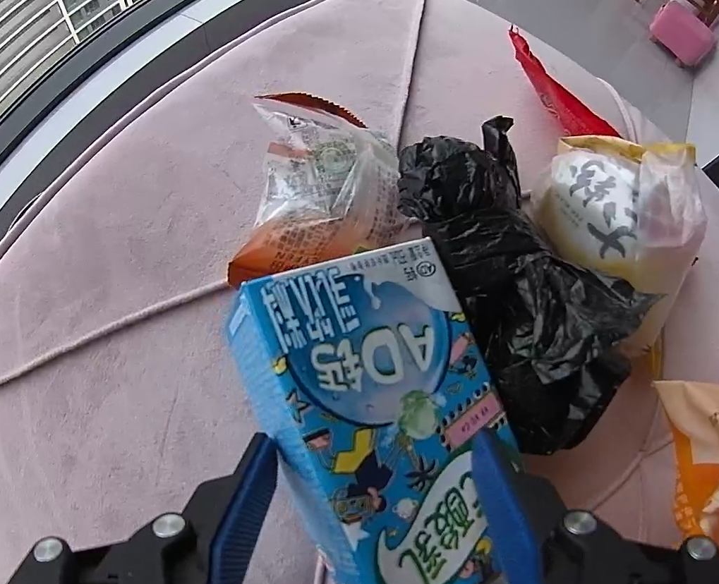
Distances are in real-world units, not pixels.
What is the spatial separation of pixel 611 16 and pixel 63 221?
7.018 ft

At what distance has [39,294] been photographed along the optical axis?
146 millimetres

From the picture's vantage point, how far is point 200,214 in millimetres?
164

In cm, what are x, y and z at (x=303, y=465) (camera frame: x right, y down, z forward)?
(-1.4, 4.2, 10.1)

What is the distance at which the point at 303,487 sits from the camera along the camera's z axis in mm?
104

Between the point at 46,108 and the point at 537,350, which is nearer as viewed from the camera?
the point at 537,350

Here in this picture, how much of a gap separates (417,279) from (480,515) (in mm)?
69

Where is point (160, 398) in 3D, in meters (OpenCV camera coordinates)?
(-0.070, 0.036, 0.139)

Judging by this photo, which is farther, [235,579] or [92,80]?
[92,80]

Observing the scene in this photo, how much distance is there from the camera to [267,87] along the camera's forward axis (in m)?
0.192

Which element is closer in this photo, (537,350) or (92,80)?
(537,350)

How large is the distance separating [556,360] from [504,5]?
163.6 centimetres

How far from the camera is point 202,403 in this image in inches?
5.52

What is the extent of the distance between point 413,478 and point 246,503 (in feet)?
0.142

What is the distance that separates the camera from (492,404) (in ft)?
0.397

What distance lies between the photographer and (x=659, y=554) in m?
0.059

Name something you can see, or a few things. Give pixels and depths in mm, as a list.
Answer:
- pink ottoman [88,298]: 148 mm

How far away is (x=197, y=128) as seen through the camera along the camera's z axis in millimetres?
179
